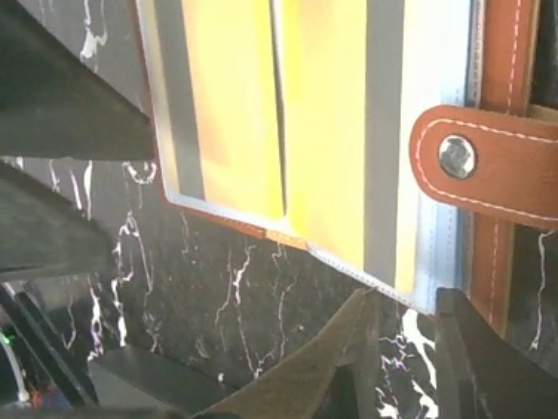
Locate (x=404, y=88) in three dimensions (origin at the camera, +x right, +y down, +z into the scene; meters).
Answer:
(0.029, -0.028, 0.149)

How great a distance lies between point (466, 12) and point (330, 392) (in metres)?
0.086

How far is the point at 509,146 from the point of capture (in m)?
0.121

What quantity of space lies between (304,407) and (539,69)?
9.5cm

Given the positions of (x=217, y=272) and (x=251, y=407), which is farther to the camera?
(x=217, y=272)

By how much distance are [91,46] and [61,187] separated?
0.113 meters

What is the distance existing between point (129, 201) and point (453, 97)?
0.734 feet

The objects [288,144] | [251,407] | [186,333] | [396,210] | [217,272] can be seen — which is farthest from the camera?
[186,333]

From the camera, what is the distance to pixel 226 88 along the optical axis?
0.680ft

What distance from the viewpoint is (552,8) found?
0.128m

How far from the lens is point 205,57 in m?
0.209

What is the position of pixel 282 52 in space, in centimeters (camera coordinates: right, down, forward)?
(0.2, -4.4, 18.4)

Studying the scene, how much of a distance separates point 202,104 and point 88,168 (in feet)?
0.525

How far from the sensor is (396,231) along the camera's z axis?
0.536ft

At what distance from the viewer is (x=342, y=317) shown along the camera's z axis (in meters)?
0.121

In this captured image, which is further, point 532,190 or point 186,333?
point 186,333

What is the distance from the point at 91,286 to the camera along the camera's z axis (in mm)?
412

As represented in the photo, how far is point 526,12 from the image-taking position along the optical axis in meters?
0.124

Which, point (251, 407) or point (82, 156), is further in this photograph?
point (82, 156)

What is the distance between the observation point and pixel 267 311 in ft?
0.844

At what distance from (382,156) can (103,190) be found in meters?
0.226

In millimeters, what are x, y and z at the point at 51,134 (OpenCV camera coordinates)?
(-84, -28, 267)

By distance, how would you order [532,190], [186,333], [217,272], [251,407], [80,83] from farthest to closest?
[186,333] > [217,272] > [80,83] > [532,190] > [251,407]
